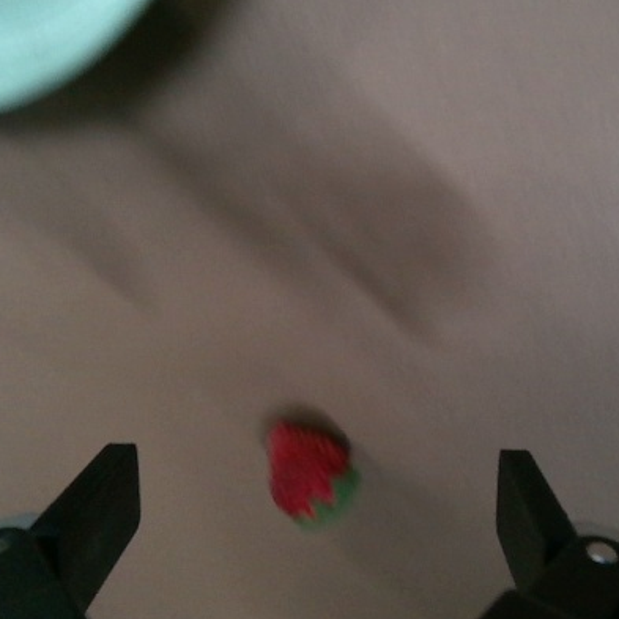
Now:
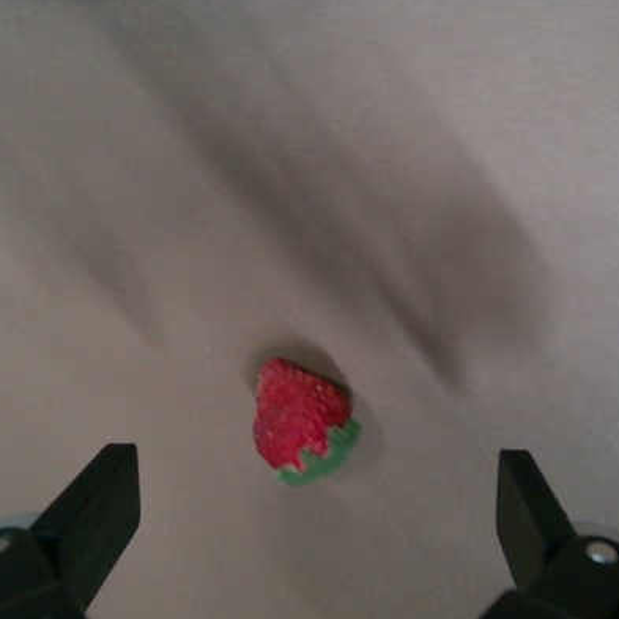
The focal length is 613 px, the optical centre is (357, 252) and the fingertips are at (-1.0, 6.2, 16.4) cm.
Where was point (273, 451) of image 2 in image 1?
[286, 501]
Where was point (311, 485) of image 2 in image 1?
[324, 521]
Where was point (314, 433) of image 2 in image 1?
[320, 487]
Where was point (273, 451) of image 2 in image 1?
[286, 501]
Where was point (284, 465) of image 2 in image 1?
[297, 512]
